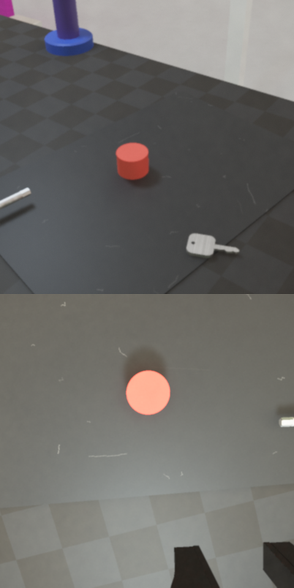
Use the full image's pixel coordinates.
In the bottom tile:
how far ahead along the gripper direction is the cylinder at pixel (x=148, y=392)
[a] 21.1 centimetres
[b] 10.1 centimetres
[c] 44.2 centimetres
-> a
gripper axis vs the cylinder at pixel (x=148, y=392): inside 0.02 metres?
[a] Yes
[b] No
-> b
